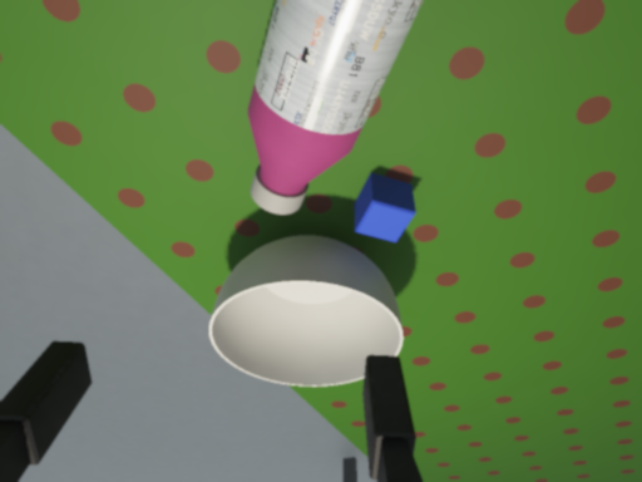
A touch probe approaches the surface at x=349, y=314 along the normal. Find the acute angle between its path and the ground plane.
approximately 38°

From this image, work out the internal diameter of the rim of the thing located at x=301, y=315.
approximately 123 mm

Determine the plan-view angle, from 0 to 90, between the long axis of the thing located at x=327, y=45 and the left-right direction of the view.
approximately 71°

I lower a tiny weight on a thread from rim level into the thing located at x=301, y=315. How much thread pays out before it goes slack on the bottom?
approximately 58 mm

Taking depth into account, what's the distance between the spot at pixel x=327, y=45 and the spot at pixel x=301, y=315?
approximately 243 mm

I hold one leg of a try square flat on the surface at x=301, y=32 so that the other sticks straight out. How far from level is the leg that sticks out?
approximately 55°

